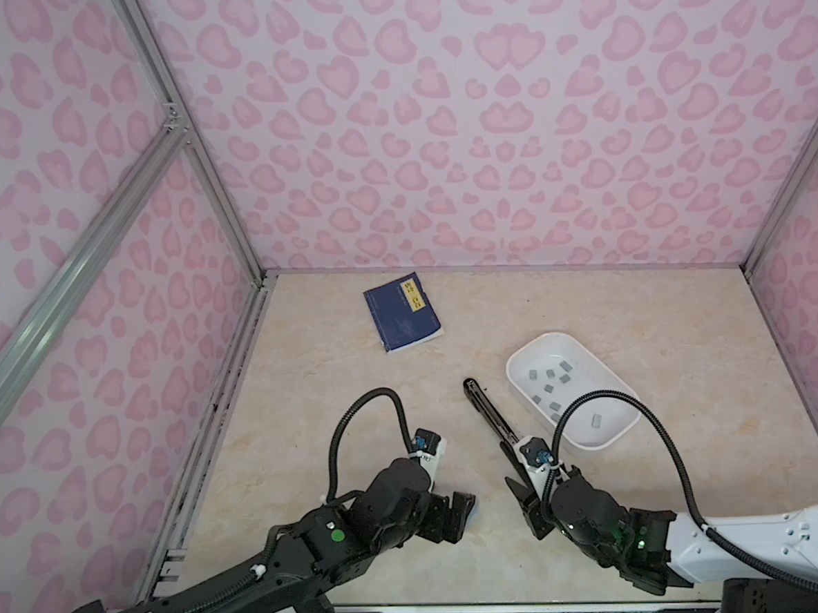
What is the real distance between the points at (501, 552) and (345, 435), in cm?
38.1
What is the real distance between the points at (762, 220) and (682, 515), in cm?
82.5
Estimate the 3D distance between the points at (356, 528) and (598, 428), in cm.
50.6
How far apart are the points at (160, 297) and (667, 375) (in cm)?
97.2
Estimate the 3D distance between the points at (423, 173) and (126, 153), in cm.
51.6
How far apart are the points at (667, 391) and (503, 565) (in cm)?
45.6
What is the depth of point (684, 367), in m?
1.05
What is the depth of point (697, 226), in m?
1.18
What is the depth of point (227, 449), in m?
0.96
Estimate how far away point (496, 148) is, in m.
1.03
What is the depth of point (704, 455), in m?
0.95
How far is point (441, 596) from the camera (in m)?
0.80
